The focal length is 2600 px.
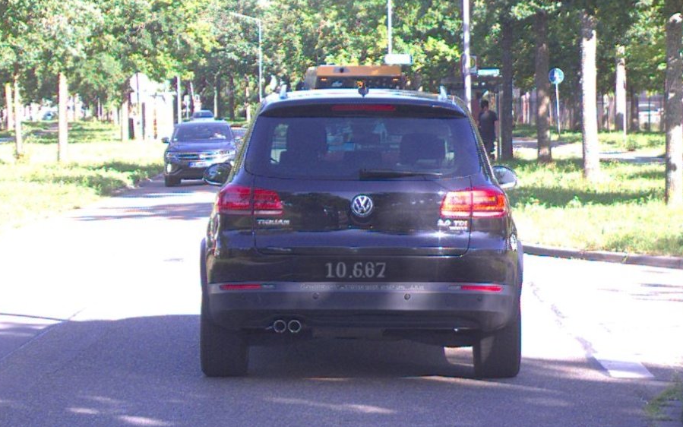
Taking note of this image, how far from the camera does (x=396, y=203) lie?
45.7 ft

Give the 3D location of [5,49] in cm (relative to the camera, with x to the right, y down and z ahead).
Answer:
(-712, -347, 5541)

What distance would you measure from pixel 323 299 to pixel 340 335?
0.22 metres

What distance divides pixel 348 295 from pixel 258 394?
791mm

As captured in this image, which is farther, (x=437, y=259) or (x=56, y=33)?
(x=56, y=33)

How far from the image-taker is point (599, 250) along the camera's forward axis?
28382 millimetres

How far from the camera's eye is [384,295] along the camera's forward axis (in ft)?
45.2

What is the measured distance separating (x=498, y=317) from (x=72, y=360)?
3353mm

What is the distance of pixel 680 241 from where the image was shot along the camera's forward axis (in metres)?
27.9

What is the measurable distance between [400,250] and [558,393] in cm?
131

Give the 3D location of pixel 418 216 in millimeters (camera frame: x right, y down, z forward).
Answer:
(409, 16, 13873)

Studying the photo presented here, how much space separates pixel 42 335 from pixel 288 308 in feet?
14.8

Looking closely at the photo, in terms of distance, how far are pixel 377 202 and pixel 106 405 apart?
178 centimetres

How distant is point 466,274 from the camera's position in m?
14.0

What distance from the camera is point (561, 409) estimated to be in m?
13.6

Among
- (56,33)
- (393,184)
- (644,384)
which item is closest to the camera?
(393,184)

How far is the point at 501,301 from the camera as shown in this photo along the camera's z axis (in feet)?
46.1

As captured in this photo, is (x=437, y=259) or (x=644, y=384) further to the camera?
(x=644, y=384)

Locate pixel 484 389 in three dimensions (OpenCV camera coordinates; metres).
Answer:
(0.80, 0.98, 14.64)

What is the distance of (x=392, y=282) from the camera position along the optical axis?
13.9 metres

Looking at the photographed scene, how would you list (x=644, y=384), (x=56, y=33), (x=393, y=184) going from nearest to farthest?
1. (x=393, y=184)
2. (x=644, y=384)
3. (x=56, y=33)

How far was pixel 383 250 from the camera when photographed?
13822 mm
